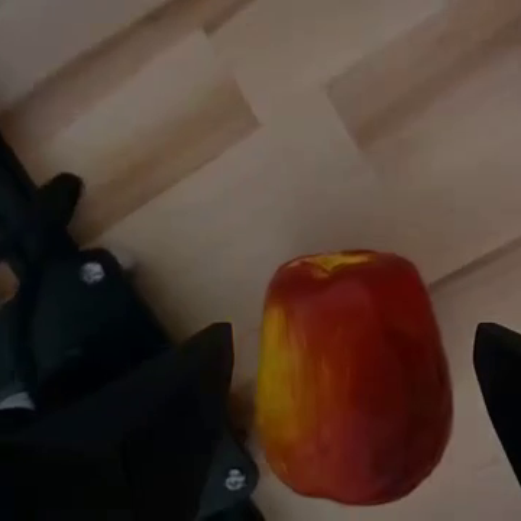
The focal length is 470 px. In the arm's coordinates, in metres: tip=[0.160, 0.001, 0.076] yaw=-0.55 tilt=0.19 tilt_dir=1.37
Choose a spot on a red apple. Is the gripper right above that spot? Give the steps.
Red apple: pixel (350, 372)
Going straight down, the gripper lands at: (361, 322)
Offset right in the image: about -0.002 m
Offset up in the image: about -0.013 m
Image right, in the arm's axes = (cos(yaw), sin(yaw)) = (cos(-0.55), sin(-0.55)) = (0.853, -0.523)
Image up, in the arm's axes = (-sin(yaw), cos(yaw)) = (0.523, 0.853)
Move = offset right * image right + offset up * image up = -0.002 * (0.853, -0.523) + (-0.013) * (0.523, 0.853) = (-0.009, -0.010) m
Target = tip + move = (0.160, 0.001) + (-0.009, -0.010) = (0.151, -0.009) m
Length of the move = sqrt((-0.009)^2 + (-0.010)^2) = 0.013 m
Lined up (within 0.02 m)? 0.013 < 0.02, so yes
